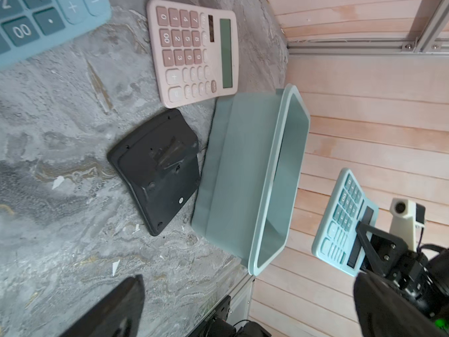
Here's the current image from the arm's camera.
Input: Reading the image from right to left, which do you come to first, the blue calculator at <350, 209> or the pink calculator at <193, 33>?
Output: the blue calculator
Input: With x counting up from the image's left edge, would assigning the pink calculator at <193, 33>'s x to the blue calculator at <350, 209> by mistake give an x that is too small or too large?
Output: too small
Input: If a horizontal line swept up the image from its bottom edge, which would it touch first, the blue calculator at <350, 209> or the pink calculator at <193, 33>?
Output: the blue calculator
